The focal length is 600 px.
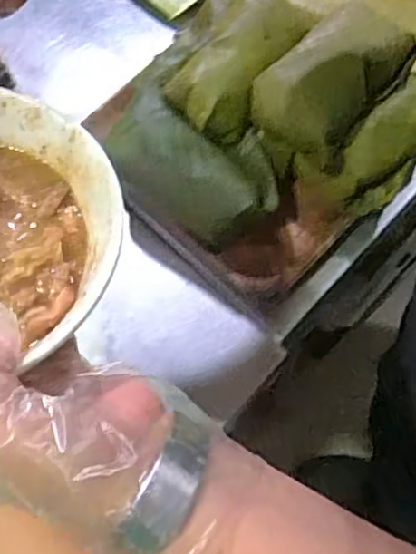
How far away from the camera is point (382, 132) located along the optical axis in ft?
1.676

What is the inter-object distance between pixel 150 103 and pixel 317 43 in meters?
0.153

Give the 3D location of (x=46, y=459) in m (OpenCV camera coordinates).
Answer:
(-0.058, 0.064, 0.229)

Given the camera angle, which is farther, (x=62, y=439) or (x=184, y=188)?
(x=184, y=188)

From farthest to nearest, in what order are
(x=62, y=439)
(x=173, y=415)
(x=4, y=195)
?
1. (x=4, y=195)
2. (x=173, y=415)
3. (x=62, y=439)

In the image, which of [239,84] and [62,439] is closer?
[62,439]

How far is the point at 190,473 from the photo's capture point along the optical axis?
0.264 meters

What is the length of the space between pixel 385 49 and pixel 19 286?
354 millimetres

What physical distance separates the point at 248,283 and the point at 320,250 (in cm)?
7.1

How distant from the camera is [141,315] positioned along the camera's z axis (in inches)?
22.18

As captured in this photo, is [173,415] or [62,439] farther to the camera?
[173,415]

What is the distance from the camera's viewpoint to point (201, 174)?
504 millimetres

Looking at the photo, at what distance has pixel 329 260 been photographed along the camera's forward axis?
1.776 feet

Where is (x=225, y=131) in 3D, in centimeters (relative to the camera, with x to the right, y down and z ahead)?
(1.5, -12.8, 51.2)

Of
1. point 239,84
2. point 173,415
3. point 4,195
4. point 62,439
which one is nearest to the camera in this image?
point 62,439

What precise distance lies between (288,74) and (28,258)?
28.2 cm

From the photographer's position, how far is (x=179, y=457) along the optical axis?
0.268 m

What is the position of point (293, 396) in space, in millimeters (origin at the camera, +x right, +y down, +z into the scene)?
(73, 98, 529)

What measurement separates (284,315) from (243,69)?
219mm

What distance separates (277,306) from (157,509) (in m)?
0.306

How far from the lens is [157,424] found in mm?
275

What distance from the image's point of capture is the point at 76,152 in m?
0.319

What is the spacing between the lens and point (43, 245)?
309 millimetres
